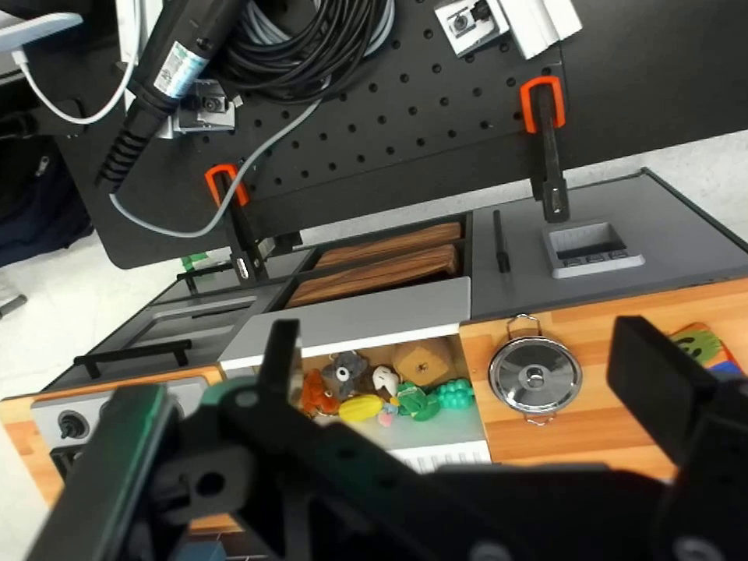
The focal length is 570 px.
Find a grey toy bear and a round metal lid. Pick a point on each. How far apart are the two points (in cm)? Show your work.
Grey toy bear: at (351, 365), depth ~ 80.9 cm
Round metal lid: at (534, 372), depth ~ 66.2 cm
Difference across the image ~ 21.6 cm
Depth difference = 80.9 - 66.2 = 14.7 cm
Total distance = sqrt(difference across the image**2 + depth difference**2) = sqrt(21.6**2 + 14.7**2) = 26.1 cm
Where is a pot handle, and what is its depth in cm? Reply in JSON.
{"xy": [523, 316], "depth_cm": 66.7}
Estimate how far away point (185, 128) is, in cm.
49.4
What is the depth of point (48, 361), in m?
1.907
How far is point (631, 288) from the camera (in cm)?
65.7
